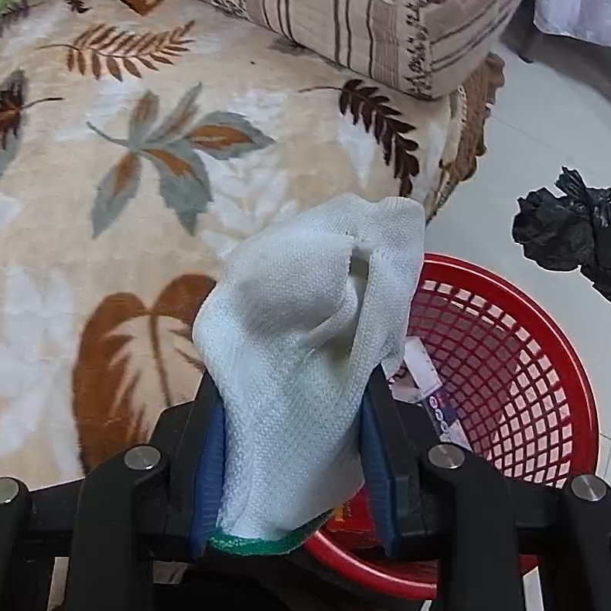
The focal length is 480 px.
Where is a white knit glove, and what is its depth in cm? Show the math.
Location: (305, 347)
Endpoints: (195, 347), (365, 385)
Size in the image = √((365 − 195)² + (385 − 347)²) = 174 px
Real size ≈ 3.9 cm
Distance = focal length × real size / size in the image = 480 × 3.9 / 174 = 10.8 cm
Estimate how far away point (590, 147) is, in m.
1.252
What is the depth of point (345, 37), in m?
0.417
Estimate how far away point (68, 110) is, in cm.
37.3
